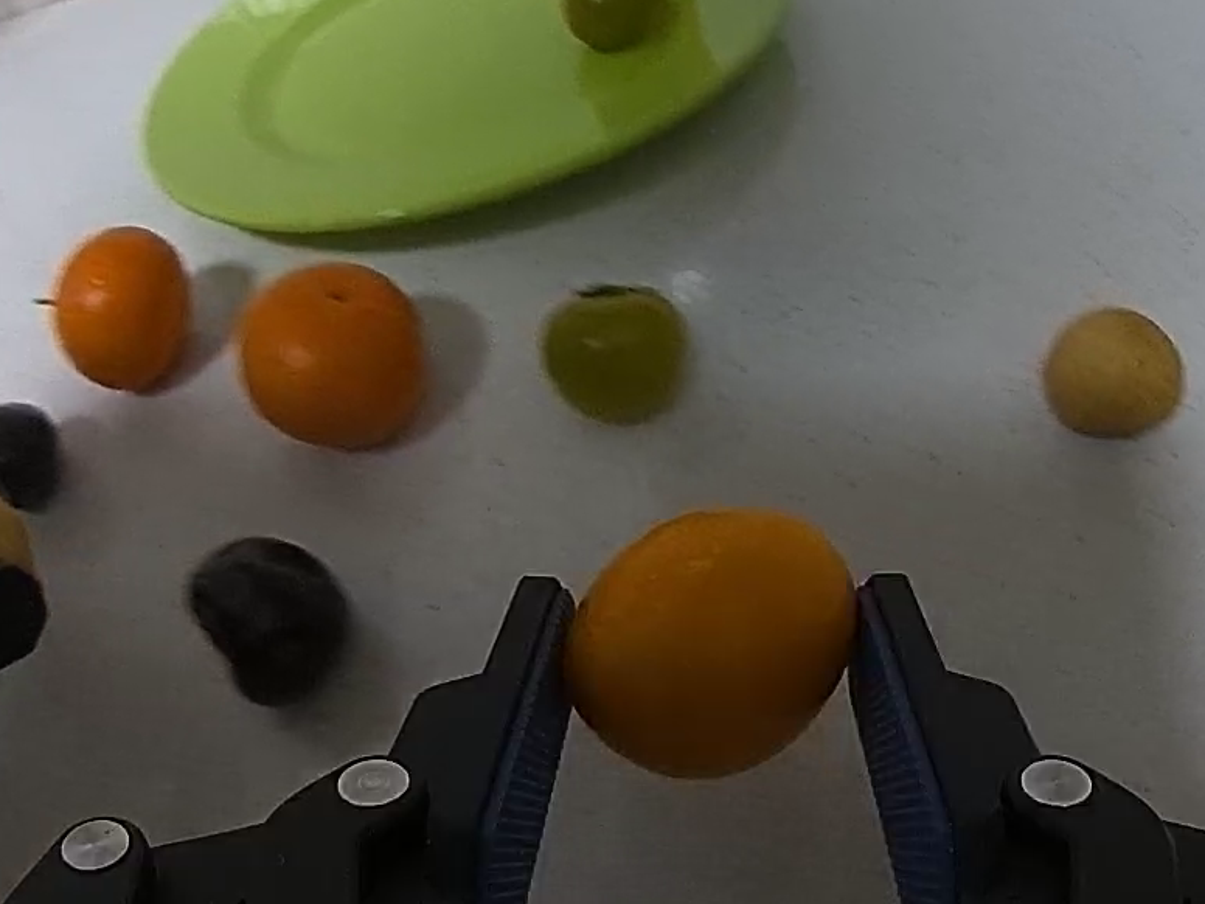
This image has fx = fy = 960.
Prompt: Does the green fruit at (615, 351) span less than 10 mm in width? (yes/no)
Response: No

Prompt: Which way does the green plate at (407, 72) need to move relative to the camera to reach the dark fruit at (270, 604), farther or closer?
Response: closer

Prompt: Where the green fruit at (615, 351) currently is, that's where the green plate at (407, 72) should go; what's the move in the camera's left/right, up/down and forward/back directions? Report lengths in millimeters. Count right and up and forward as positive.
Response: 82, -91, -115

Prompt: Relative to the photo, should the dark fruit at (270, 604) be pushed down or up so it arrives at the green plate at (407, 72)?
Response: up

